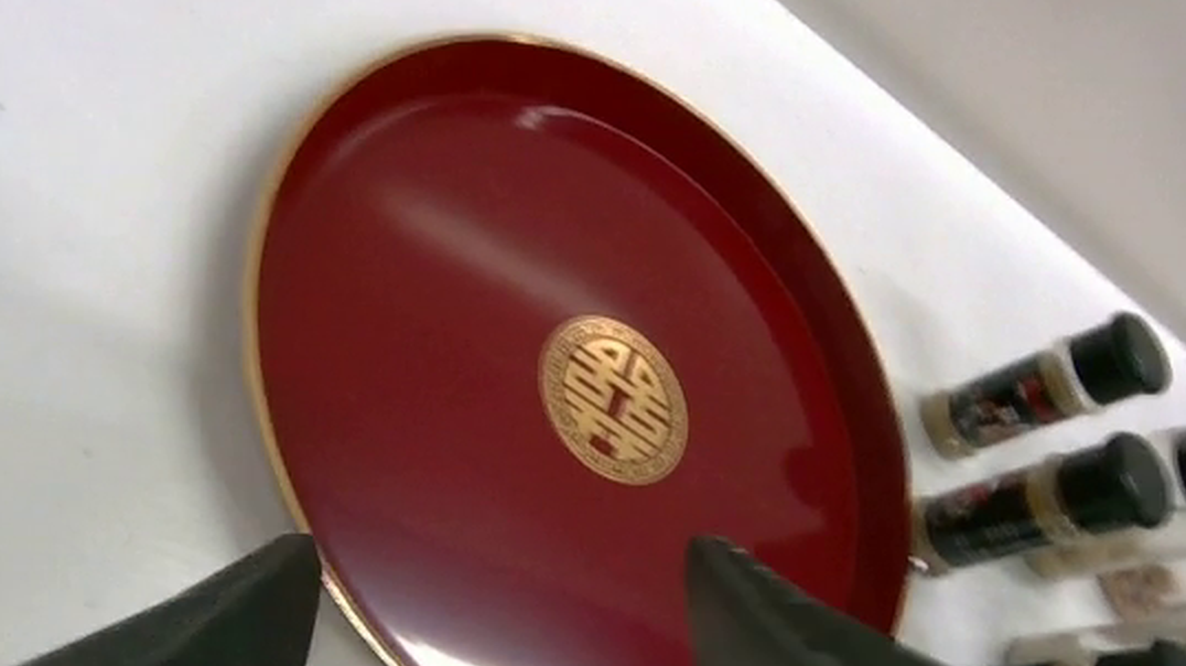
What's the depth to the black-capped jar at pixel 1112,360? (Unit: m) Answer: From the lens, the black-capped jar at pixel 1112,360 is about 0.387 metres away.
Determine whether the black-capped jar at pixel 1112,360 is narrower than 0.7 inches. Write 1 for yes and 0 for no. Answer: 0
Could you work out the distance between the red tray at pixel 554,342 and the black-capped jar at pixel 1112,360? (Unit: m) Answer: Going straight from the red tray at pixel 554,342 to the black-capped jar at pixel 1112,360 covers 0.261 metres.
